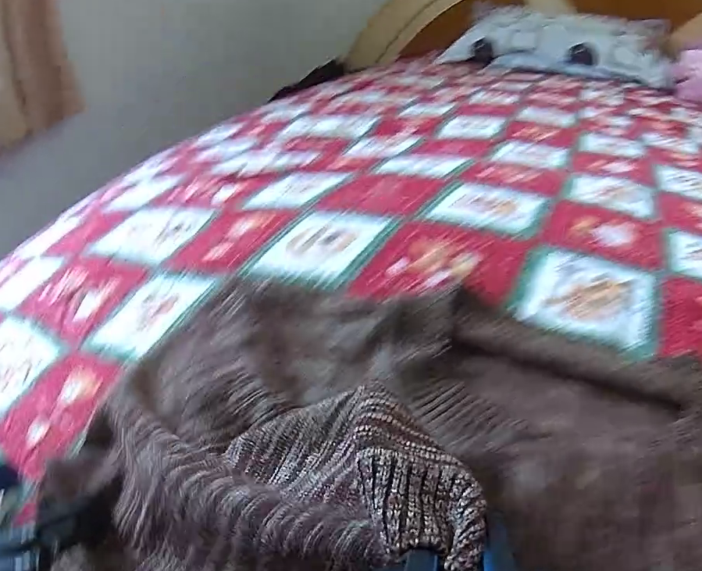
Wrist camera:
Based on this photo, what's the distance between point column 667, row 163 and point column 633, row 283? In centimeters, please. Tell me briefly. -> Roughly 32.8 cm in a straight line.
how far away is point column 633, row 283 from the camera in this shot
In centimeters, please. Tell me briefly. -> Close to 27.0 cm.
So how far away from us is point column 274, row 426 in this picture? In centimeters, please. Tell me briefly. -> Somewhere near 19.6 cm.
